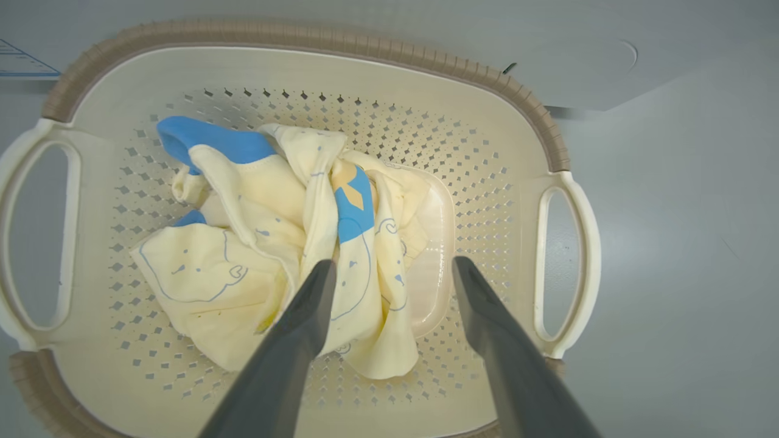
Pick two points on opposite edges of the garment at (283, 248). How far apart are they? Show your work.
Real size ≈ 19.5 cm
Edges: (145, 239), (413, 258)
Size in pixels = √((413 - 145)² + (258 - 239)²) = 269 px
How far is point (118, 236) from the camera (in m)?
0.172
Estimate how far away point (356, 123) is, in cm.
21.8
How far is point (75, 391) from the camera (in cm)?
13.6
